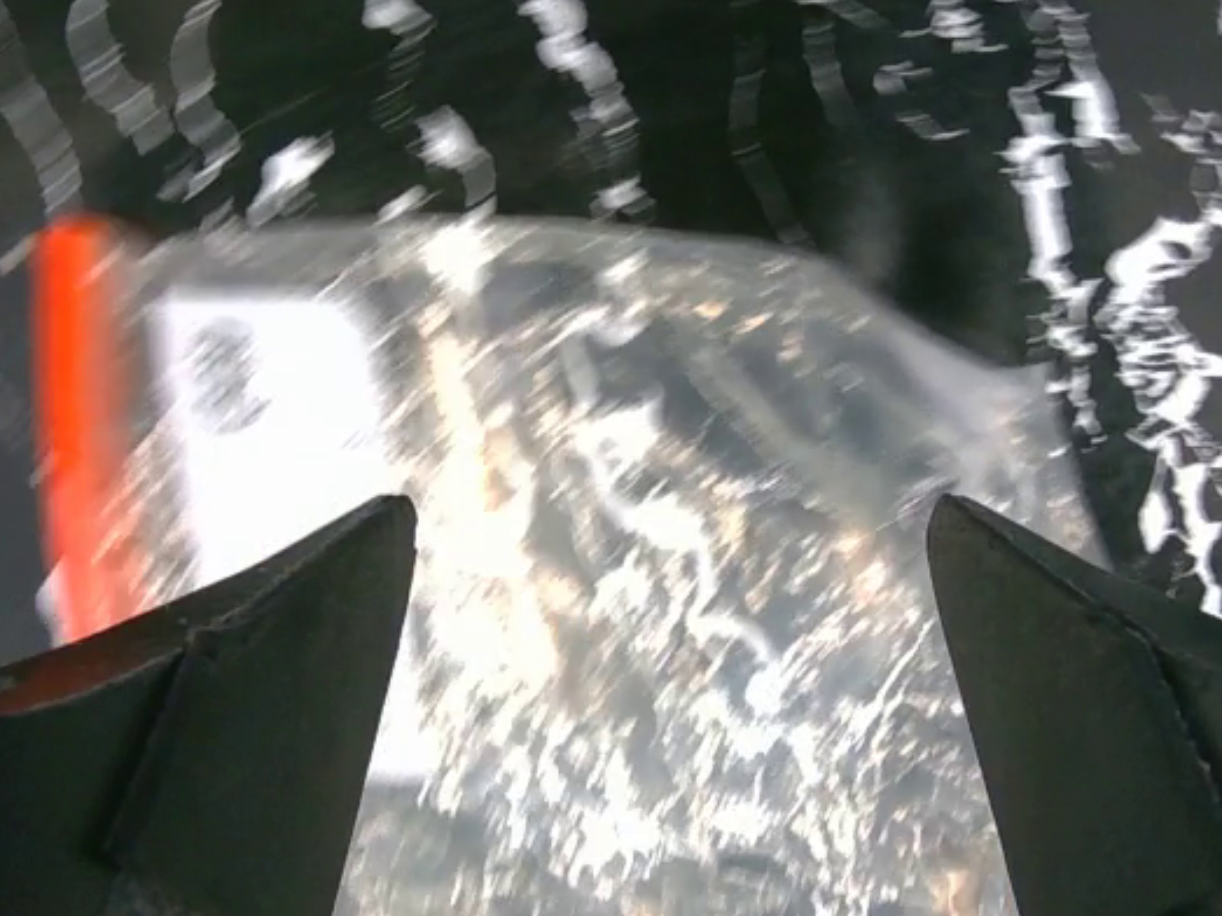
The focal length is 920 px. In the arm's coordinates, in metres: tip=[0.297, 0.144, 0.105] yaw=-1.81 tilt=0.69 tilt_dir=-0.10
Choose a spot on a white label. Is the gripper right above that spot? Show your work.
White label: pixel (267, 377)
Where the gripper would land: (714, 408)
Gap right in the image ≈ -0.120 m
Gap up in the image ≈ 0.008 m
Image right, in the arm's axes = (cos(yaw), sin(yaw)) = (cos(-1.81), sin(-1.81)) = (-0.237, -0.972)
Image up, in the arm's axes = (-sin(yaw), cos(yaw)) = (0.972, -0.237)
Move = gap right × image right + gap up × image up = -0.120 × (-0.237, -0.972) + 0.008 × (0.972, -0.237) = (0.036, 0.115) m
New position = tip + move = (0.297, 0.144) + (0.036, 0.115) = (0.333, 0.259) m
Length of the move = √(0.036² + 0.115²) = 0.121 m
Lined up (within 0.02 m)? 0.121 ≥ 0.02, so no
